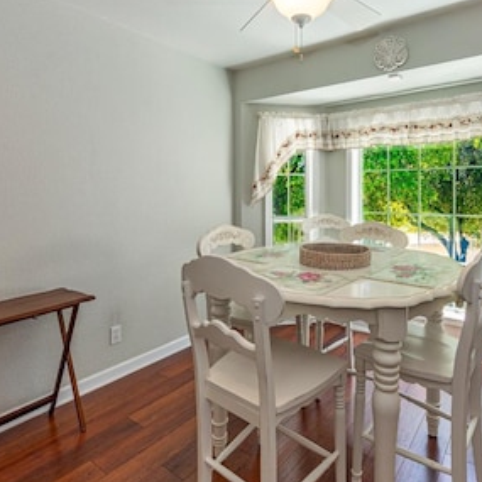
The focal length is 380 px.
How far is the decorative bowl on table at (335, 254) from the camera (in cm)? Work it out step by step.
Opposite edges: (299, 256), (371, 256)
Actual size ≈ 34.8 cm
Size in pixels = 371 - 299 = 72 px
Distance = focal length × actual size / size in pixels = 380 × 34.8 / 72 = 183.7 cm
